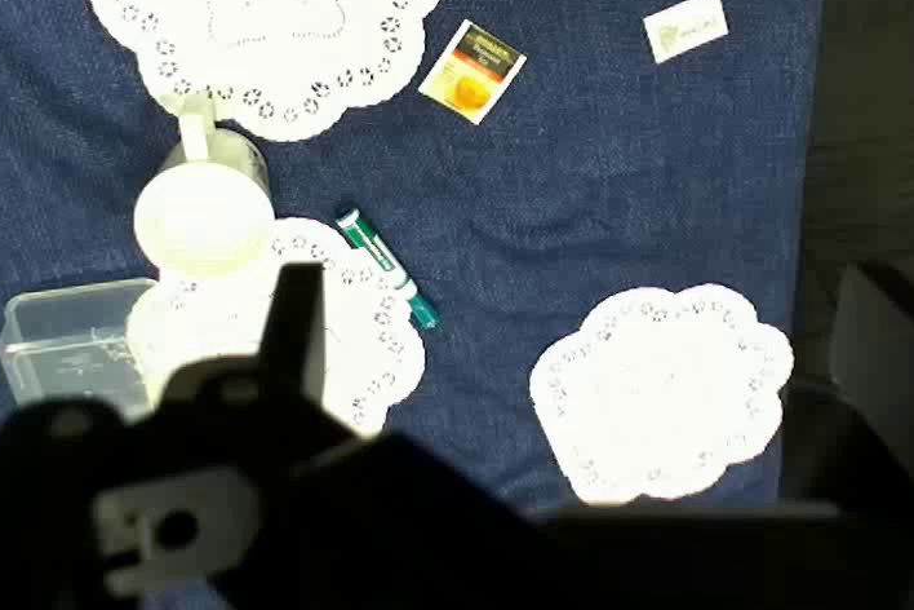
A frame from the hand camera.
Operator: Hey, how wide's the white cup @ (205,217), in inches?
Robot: 3.4
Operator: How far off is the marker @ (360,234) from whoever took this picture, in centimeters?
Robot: 76.6
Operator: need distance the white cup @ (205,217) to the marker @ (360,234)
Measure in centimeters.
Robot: 14.9
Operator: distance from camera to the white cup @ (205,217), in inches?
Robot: 26.0
